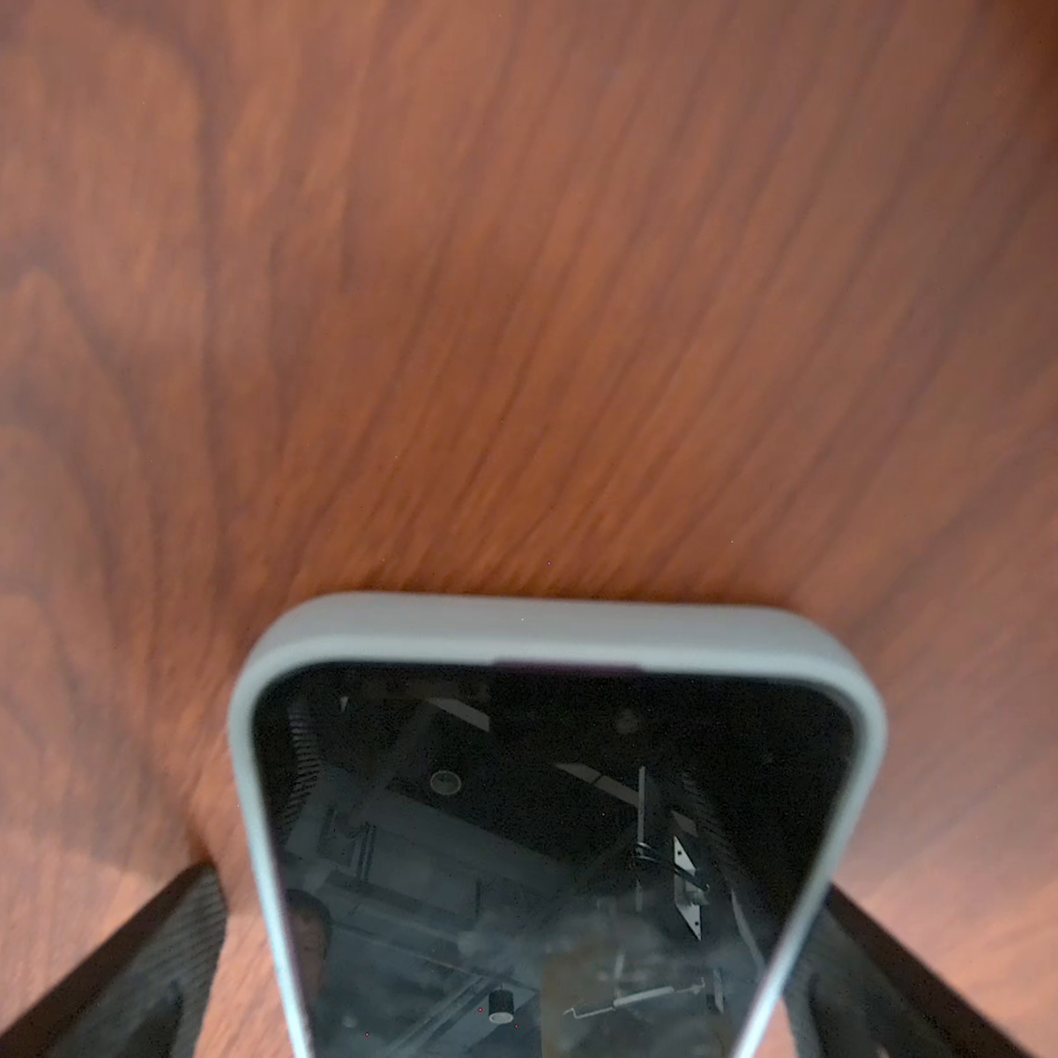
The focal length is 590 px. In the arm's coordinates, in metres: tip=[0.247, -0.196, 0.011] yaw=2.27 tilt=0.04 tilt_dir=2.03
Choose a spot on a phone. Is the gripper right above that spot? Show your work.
Phone: pixel (664, 762)
Where the gripper would land: (504, 874)
Gap right in the picture: about 0.018 m
Gap up in the picture: about 0.034 m
Picture right, in the arm's axes = (cos(yaw), sin(yaw)) = (cos(2.27), sin(2.27)) = (-0.644, 0.765)
Picture up, in the arm's axes = (-sin(yaw), cos(yaw)) = (-0.765, -0.644)
Move = gap right * picture right + gap up * picture up = 0.018 * (-0.644, 0.765) + 0.034 * (-0.765, -0.644) = (-0.038, -0.008) m
Target = tip + move = (0.247, -0.196) + (-0.038, -0.008) = (0.209, -0.204) m
Distance to move = sqrt((-0.038)^2 + (-0.008)^2) = 0.039 m
Lined up (within 0.02 m)? 0.039 >= 0.02, so no
